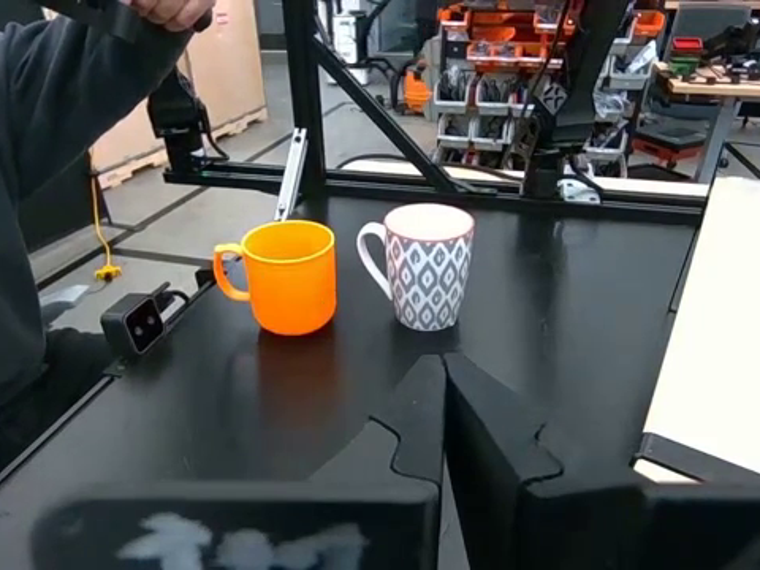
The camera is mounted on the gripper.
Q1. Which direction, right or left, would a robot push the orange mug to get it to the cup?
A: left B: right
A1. B

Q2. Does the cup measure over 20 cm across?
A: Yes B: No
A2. B

